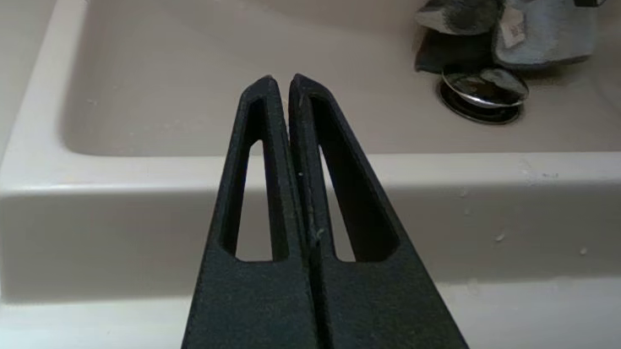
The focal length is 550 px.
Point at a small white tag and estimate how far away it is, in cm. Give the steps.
Position in the image: (514, 33)
Edge pixels: (510, 6), (514, 47)
Apparent size = sqrt((514 - 510)**2 + (47 - 6)**2) = 41 px
Physical size ~ 3.1 cm
Distance from the camera = focal length * physical size / apparent size = 550 * 3.1 / 41 = 41.6 cm
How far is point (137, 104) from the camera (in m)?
0.284
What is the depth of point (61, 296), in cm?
20.1
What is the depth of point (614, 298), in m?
0.220
